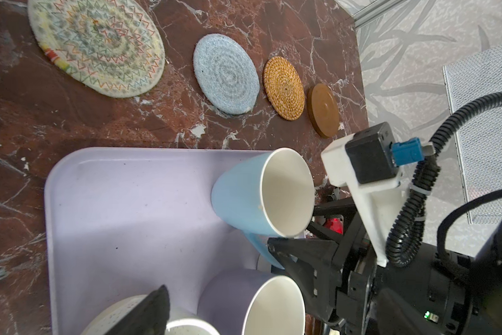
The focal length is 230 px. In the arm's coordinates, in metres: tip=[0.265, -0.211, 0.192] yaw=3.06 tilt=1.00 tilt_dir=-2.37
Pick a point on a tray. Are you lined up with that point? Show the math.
Tray: pixel (137, 233)
Where the gripper would land, going straight down: (131, 261)
Gap right in the picture ≈ 0.002 m
Gap up in the picture ≈ 0.023 m
Picture right, in the arm's axes = (cos(yaw), sin(yaw)) = (cos(3.06), sin(3.06)) = (-0.997, 0.082)
Picture up, in the arm's axes = (-sin(yaw), cos(yaw)) = (-0.082, -0.997)
Move = gap right * picture right + gap up * picture up = 0.002 * (-0.997, 0.082) + 0.023 * (-0.082, -0.997) = (-0.004, -0.023) m
Target = tip + move = (0.265, -0.211) + (-0.004, -0.023) = (0.261, -0.234) m
Length of the move = sqrt((-0.004)^2 + (-0.023)^2) = 0.023 m
Lined up (within 0.02 m)? 0.023 >= 0.02, so no
